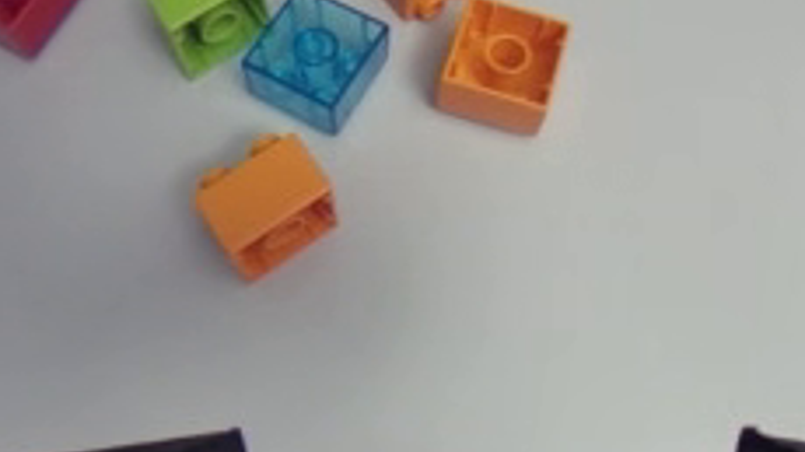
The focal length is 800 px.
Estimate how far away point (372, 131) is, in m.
0.24
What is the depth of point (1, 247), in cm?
21.0
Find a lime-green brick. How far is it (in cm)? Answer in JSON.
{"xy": [208, 1], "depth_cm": 20.8}
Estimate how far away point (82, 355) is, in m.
0.21
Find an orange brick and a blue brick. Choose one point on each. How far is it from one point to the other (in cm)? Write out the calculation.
Orange brick: pixel (505, 57), depth ≈ 23.4 cm
Blue brick: pixel (316, 54), depth ≈ 22.2 cm
Difference in the image plane ≈ 5.5 cm
Depth difference = 23.4 - 22.2 = 1.2 cm
Total distance = sqrt(difference in the image plane^2 + depth difference^2) = sqrt(5.5^2 + 1.2^2) = 5.6 cm
